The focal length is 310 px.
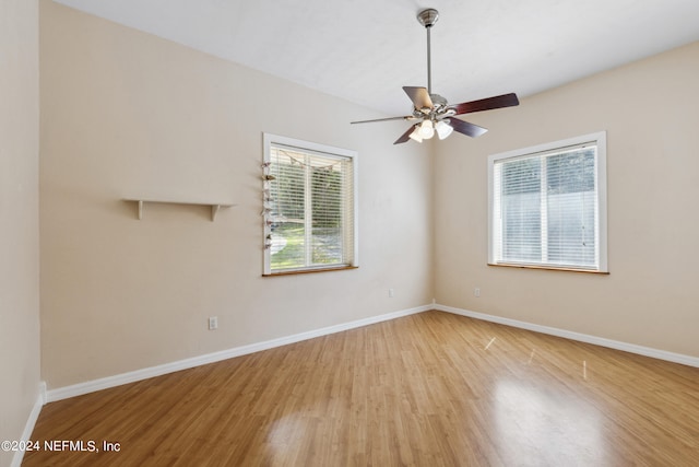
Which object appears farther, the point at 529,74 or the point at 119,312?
the point at 529,74

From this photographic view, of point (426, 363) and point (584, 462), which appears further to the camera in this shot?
point (426, 363)

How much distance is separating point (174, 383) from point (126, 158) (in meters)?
2.00

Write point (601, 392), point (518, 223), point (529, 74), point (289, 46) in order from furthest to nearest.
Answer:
point (518, 223) → point (529, 74) → point (289, 46) → point (601, 392)

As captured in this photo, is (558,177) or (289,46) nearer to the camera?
(289,46)

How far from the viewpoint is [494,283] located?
4.56 m

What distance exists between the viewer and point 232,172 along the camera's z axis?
332cm

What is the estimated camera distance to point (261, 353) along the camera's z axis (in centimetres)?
339

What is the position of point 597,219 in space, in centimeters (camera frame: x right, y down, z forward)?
(288, -16, 362)

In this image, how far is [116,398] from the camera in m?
2.45

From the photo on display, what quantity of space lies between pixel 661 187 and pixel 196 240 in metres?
4.73

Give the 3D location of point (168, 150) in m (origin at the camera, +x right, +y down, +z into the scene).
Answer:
(-1.70, -0.78, 2.94)

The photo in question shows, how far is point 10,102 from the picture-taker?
1690mm

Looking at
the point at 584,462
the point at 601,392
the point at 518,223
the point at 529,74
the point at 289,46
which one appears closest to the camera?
the point at 584,462

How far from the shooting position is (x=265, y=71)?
11.6ft

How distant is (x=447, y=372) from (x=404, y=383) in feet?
1.59

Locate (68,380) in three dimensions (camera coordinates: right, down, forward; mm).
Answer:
(-2222, 1157, 2469)

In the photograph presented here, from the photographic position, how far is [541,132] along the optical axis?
4.07 m

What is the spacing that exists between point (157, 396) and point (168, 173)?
1.92m

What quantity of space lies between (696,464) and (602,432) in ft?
1.32

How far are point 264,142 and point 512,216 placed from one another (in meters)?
3.51

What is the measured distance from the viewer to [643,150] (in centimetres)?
329

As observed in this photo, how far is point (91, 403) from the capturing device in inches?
93.7
